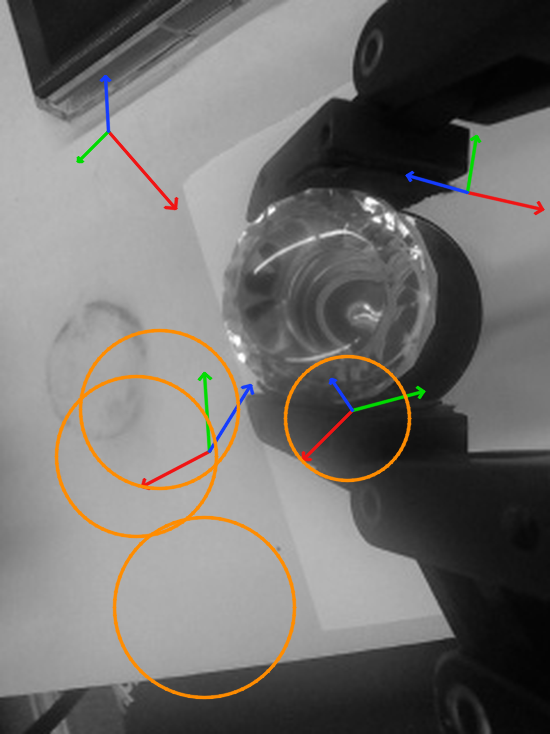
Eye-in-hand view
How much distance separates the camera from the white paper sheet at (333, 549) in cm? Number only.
14.6
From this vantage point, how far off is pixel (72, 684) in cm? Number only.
18.6
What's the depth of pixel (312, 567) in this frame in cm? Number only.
14.9
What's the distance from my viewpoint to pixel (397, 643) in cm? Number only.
14.1
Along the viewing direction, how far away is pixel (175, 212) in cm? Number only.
16.1
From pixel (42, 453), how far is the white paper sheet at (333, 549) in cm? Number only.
11.3
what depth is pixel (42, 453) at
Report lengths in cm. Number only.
18.6
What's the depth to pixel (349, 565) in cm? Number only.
14.5
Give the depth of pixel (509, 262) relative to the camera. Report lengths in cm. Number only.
12.6
